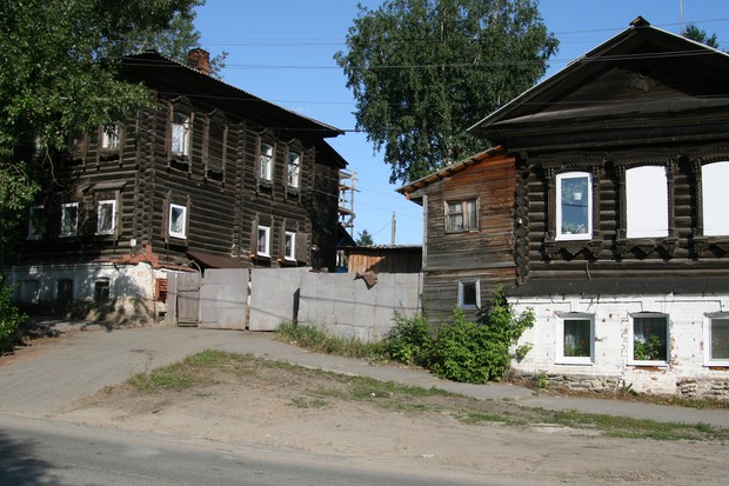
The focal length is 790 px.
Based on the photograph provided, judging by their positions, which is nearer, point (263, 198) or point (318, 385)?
point (318, 385)

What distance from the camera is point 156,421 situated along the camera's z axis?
48.8 feet

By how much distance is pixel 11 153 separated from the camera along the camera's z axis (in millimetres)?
19666

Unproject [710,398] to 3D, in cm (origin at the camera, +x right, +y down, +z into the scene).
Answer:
(810, 363, 1806)

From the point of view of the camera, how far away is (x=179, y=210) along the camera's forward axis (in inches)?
1233

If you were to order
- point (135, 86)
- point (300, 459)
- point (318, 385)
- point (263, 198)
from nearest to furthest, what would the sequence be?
point (300, 459), point (318, 385), point (135, 86), point (263, 198)

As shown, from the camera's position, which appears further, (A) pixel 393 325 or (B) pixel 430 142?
(B) pixel 430 142

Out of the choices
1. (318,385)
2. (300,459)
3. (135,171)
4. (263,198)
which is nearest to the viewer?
(300,459)

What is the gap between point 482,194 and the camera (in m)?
22.2

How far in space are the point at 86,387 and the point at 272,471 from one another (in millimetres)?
8845

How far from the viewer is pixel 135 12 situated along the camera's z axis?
95.2 ft

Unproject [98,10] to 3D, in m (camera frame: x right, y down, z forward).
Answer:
(-9.20, -8.06, 27.54)

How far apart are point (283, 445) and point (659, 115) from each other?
12588 millimetres

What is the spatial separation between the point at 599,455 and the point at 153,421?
809 cm

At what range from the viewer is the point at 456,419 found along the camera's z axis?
15085mm

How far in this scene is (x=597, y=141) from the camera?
20177mm

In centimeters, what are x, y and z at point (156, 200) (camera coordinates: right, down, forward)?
(-783, -160, 3007)

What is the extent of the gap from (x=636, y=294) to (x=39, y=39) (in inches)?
624

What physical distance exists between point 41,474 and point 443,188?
15.6 m

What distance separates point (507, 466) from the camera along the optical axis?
1140cm

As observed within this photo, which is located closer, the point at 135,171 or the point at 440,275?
the point at 440,275

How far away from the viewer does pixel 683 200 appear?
19.2 metres

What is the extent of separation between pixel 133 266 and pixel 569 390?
17.0 metres
